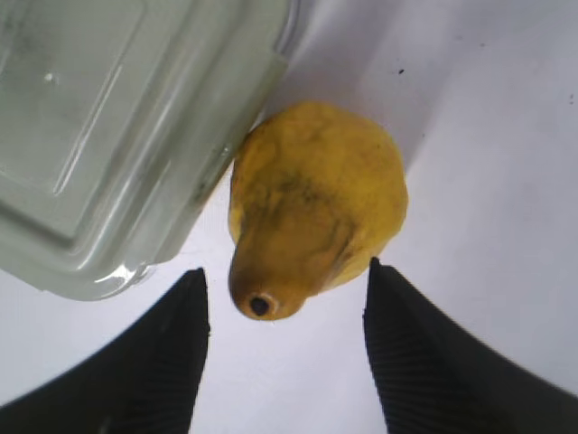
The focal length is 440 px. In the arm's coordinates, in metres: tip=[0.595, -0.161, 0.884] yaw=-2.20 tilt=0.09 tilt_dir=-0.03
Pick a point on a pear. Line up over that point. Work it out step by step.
Pear: pixel (316, 212)
Spot straight below the gripper: (287, 289)
Error right in the picture ≈ 0.009 m
Error up in the picture ≈ 0.015 m
Picture right, in the arm's axes = (cos(yaw), sin(yaw)) = (cos(-2.20), sin(-2.20)) = (-0.589, -0.808)
Picture up, in the arm's axes = (-sin(yaw), cos(yaw)) = (0.808, -0.589)
Move = error right * picture right + error up * picture up = 0.009 * (-0.589, -0.808) + 0.015 * (0.808, -0.589) = (0.007, -0.016) m
Target = tip + move = (0.595, -0.161) + (0.007, -0.016) = (0.602, -0.177) m
Length of the move = sqrt(0.007^2 + (-0.016)^2) = 0.017 m
Lined up before the move (within 0.02 m)? 0.017 < 0.02, so yes
